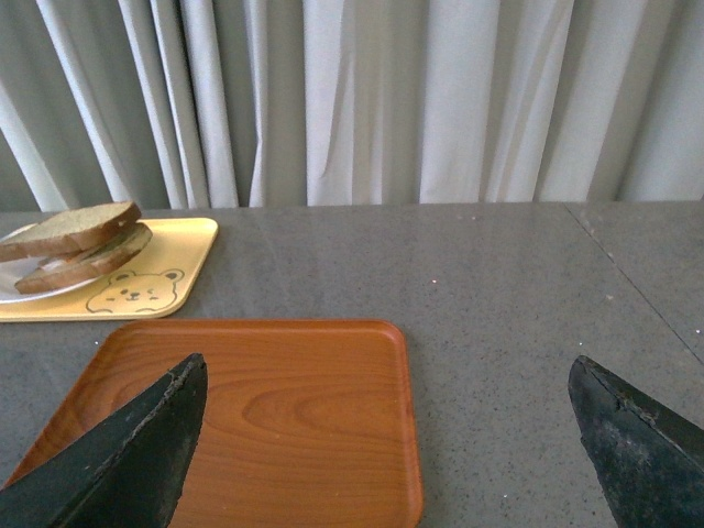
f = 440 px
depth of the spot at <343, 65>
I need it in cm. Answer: 57.5 cm
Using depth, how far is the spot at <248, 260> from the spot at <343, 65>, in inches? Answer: 11.3 in
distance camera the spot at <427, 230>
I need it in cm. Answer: 64.4 cm
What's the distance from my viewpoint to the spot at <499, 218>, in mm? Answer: 673 mm
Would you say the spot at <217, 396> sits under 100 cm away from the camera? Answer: Yes
